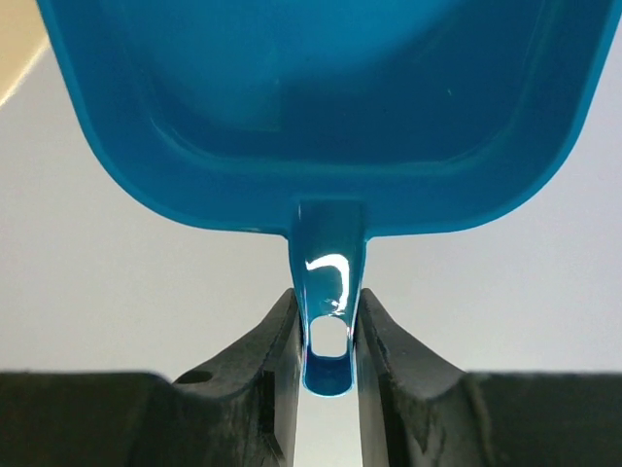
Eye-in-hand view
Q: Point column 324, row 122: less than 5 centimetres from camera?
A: No.
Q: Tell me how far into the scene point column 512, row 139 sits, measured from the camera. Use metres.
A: 0.108 metres.
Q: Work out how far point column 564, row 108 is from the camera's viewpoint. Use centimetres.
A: 9.2 centimetres.
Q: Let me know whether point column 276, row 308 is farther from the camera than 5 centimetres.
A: Yes.
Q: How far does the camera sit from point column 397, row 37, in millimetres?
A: 116 millimetres.
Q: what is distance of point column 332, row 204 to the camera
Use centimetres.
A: 10.8 centimetres.
